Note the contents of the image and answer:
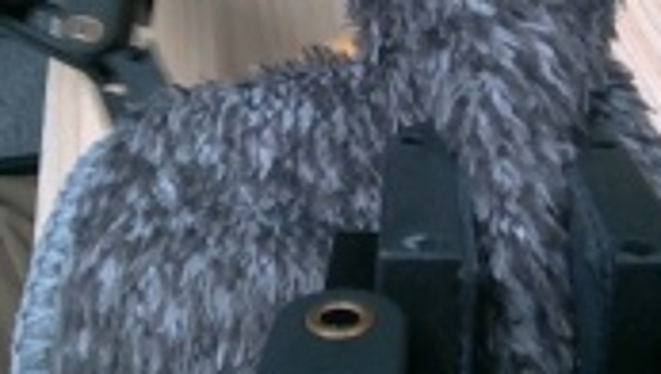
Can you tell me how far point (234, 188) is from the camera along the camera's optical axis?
9.7cm

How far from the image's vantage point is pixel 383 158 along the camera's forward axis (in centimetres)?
9.6

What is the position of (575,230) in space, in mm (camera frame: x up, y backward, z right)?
(-4, -82, 25)

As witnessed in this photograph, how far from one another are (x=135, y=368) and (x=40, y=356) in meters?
0.01

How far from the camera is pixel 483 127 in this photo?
8.9cm

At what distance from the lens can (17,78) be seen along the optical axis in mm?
1221

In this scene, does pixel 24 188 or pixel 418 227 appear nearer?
pixel 418 227

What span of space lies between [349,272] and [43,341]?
3.6 cm

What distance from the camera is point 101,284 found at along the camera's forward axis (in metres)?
0.10

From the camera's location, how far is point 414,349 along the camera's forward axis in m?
0.07

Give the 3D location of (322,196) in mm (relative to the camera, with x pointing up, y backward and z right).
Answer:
(-1, -95, -1)

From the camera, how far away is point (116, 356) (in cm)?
9.1

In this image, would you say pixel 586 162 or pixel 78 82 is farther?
pixel 78 82

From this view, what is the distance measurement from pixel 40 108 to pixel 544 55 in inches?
46.10

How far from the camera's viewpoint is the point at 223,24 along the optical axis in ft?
1.03

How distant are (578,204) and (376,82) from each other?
0.097ft

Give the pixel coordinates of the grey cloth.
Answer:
(223,223)

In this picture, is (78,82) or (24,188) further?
(24,188)
